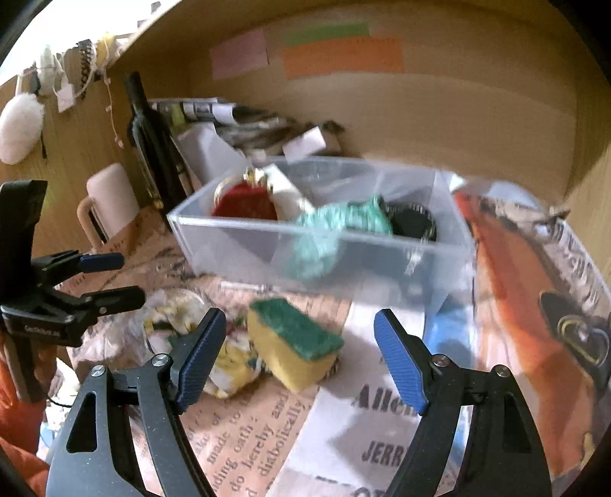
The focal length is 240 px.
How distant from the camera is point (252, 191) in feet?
0.722

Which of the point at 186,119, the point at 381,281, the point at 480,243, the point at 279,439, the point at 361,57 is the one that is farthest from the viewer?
the point at 186,119

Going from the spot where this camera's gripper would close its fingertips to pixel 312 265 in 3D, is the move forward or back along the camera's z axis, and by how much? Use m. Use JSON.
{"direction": "forward", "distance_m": 0.051}

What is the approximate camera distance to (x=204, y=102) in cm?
29.3

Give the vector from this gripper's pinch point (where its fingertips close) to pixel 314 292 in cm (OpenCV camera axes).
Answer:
(1.2, -0.2, 7.5)

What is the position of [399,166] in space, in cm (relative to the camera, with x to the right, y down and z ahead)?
(11.8, -10.3, 24.9)

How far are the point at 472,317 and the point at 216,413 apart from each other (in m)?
0.216

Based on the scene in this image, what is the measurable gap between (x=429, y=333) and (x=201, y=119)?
0.422m

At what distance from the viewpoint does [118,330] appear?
0.183 metres

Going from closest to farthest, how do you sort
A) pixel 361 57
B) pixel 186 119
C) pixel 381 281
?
pixel 381 281 < pixel 361 57 < pixel 186 119

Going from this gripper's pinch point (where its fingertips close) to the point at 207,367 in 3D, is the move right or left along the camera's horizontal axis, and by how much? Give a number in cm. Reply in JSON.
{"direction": "left", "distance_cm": 3.9}

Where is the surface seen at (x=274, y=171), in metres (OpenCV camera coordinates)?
(-0.031, -0.101, 0.280)

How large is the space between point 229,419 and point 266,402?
0.094ft

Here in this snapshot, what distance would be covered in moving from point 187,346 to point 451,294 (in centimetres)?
21.2

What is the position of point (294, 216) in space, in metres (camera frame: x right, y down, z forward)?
(-0.005, -0.040, 0.254)

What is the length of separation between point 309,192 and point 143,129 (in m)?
0.282

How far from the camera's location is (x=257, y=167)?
30.8 cm

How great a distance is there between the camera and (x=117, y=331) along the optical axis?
18.2cm

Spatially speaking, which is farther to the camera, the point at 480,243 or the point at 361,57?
the point at 361,57

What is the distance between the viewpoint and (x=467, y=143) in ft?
0.870

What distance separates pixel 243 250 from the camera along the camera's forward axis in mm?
196

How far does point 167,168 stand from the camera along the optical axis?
309 millimetres

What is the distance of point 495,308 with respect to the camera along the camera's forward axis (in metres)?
0.160

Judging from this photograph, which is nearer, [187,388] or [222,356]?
[187,388]

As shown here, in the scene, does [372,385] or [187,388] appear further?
[372,385]

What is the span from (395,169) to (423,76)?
0.171 meters

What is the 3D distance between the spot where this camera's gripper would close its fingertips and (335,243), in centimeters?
5.6
